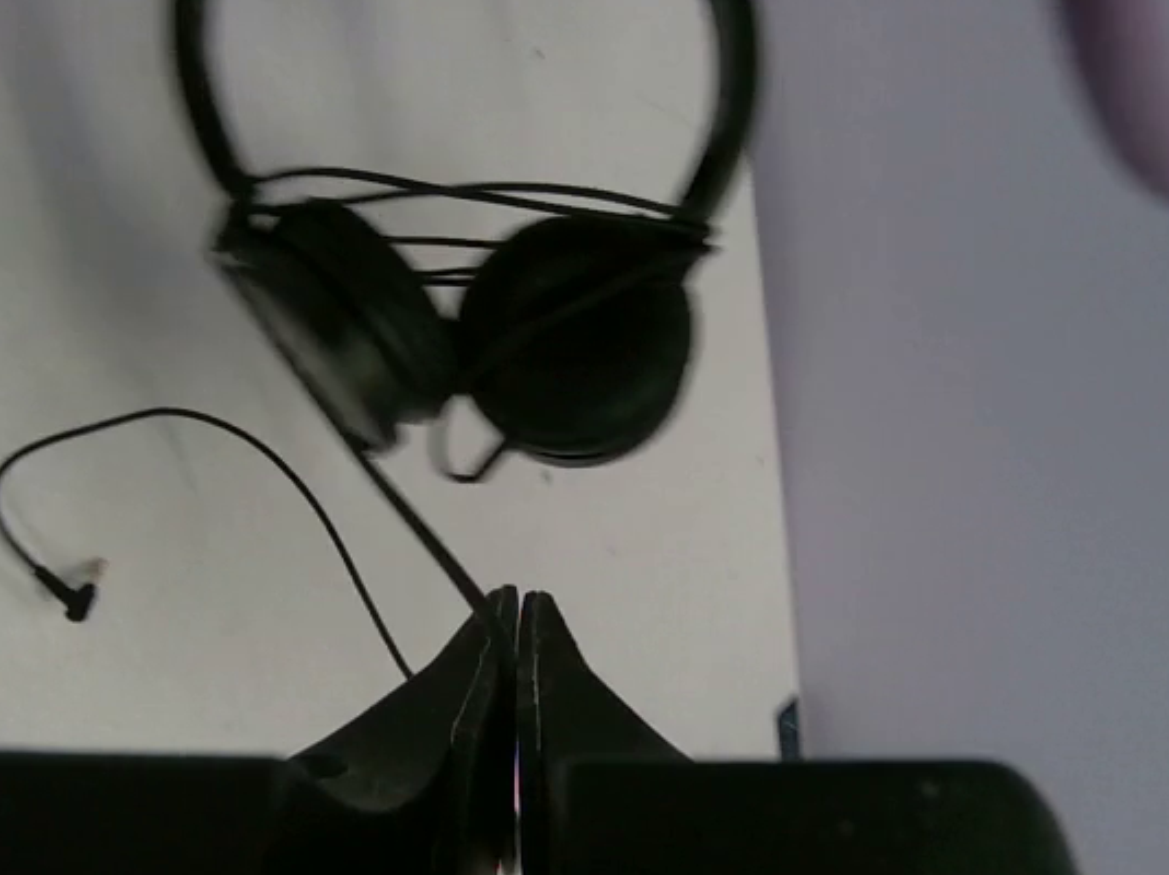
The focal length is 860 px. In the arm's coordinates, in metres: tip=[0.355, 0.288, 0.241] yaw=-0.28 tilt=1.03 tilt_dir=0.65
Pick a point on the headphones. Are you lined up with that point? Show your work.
Headphones: at (570, 337)
Where the gripper would land if it went straight down: (99, 497)
Offset right in the picture: about 0.065 m
Offset up in the picture: about 0.052 m
Picture right, in the arm's axes = (cos(yaw), sin(yaw)) = (cos(-0.28), sin(-0.28)) = (0.961, -0.276)
Picture up, in the arm's axes = (-sin(yaw), cos(yaw)) = (0.276, 0.961)
Move = offset right * picture right + offset up * picture up = 0.065 * (0.961, -0.276) + 0.052 * (0.276, 0.961) = (0.077, 0.032) m
New position = tip + move = (0.355, 0.288) + (0.077, 0.032) = (0.432, 0.320) m
Length of the move = sqrt(0.077^2 + 0.032^2) = 0.083 m
Lined up (within 0.02 m)? 0.083 >= 0.02, so no
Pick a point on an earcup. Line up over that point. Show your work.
Earcup: at (576, 388)
Where the gripper would land if it went straight down: (99, 497)
Offset right in the picture: about 0.067 m
Offset up in the picture: about 0.039 m
Picture right, in the arm's axes = (cos(yaw), sin(yaw)) = (cos(-0.28), sin(-0.28)) = (0.961, -0.276)
Picture up, in the arm's axes = (-sin(yaw), cos(yaw)) = (0.276, 0.961)
Move = offset right * picture right + offset up * picture up = 0.067 * (0.961, -0.276) + 0.039 * (0.276, 0.961) = (0.075, 0.019) m
New position = tip + move = (0.355, 0.288) + (0.075, 0.019) = (0.430, 0.307) m
Length of the move = sqrt(0.075^2 + 0.019^2) = 0.077 m
Lined up to begin with (within 0.02 m)? 0.077 >= 0.02, so no
